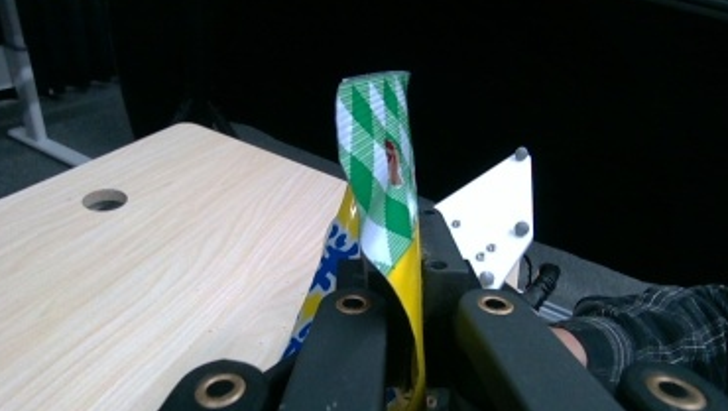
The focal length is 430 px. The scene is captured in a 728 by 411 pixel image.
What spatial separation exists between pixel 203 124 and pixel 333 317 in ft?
5.73

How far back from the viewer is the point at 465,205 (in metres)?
0.21

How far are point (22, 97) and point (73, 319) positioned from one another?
1.71 m

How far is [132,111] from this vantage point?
5.232 feet

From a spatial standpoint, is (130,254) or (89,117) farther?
(89,117)

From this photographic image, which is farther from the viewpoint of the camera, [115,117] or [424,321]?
[115,117]

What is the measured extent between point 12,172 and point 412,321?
2.00m

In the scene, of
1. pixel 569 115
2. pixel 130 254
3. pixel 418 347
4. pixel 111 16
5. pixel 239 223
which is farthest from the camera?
pixel 111 16

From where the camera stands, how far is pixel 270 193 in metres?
0.61

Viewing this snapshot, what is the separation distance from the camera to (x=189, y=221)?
529mm

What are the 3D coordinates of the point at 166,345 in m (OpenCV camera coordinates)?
(-0.180, 0.127, 0.384)

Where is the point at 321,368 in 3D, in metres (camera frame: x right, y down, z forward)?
(-0.006, 0.022, 0.058)

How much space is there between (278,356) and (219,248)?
164mm

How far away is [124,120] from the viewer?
6.676ft

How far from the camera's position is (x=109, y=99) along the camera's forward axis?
2191 millimetres

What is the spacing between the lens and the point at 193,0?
1400 mm

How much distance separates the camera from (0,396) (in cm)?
32.0

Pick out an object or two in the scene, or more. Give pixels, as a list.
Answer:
- pouch (376, 170)
